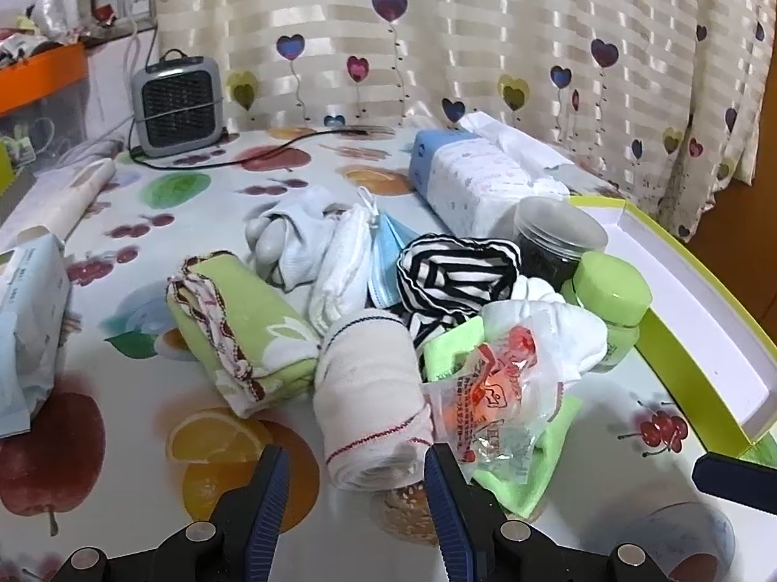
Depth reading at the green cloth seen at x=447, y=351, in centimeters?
18.6 cm
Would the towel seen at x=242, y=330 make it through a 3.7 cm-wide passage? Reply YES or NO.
NO
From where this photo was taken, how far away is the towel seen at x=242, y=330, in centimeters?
19.0 cm
